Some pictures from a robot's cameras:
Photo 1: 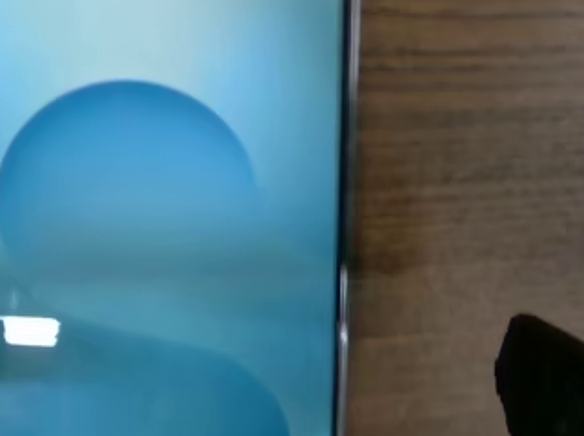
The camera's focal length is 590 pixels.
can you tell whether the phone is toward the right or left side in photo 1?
left

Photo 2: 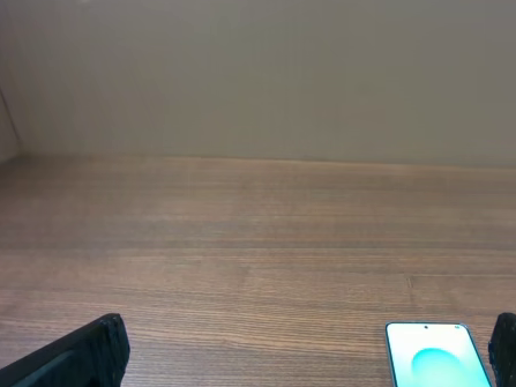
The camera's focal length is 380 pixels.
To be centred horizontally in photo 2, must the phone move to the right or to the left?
left

